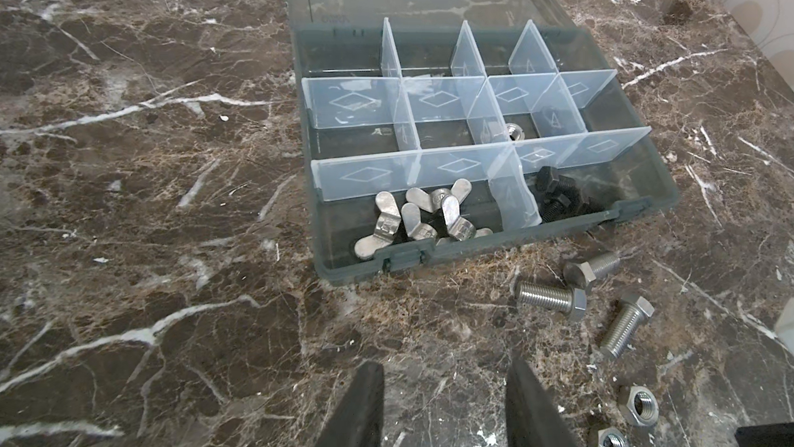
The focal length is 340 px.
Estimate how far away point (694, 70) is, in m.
0.466
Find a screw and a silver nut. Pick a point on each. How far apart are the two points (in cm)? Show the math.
Screw: pixel (636, 307), depth ≈ 26.5 cm
Silver nut: pixel (636, 399), depth ≈ 25.3 cm
Difference in the image plane ≈ 6.1 cm
Depth difference = 26.5 − 25.3 = 1.2 cm
Total distance = √(difference in the image plane² + depth difference²) = √(6.1² + 1.2²) = 6.2 cm
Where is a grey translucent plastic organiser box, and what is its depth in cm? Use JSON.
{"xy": [413, 92], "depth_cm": 27.4}
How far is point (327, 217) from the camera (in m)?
0.254
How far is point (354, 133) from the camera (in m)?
0.294
